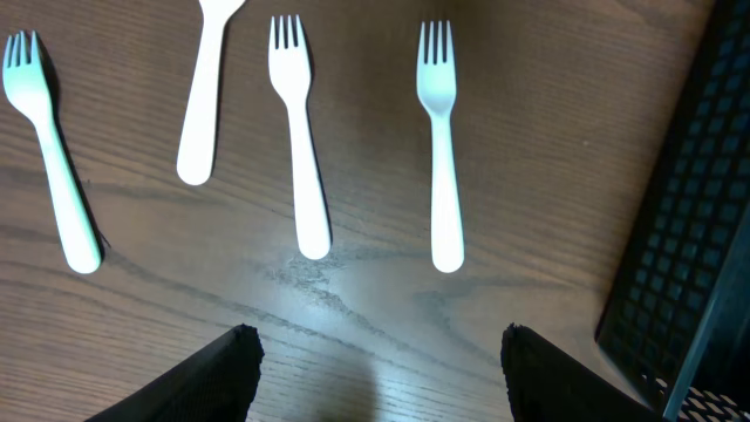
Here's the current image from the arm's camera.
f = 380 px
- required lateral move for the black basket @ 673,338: Right
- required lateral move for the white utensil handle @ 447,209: Right
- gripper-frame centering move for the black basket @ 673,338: 16 cm right, then 8 cm down
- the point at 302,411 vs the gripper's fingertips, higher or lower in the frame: Lower
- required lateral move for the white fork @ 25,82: Left
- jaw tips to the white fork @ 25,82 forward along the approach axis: 18 cm
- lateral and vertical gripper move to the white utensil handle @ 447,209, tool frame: 5 cm right, then 4 cm down
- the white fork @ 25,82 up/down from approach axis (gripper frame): 4 cm up
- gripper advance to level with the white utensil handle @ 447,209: 16 cm
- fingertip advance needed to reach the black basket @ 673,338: 8 cm
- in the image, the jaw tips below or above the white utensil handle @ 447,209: Below
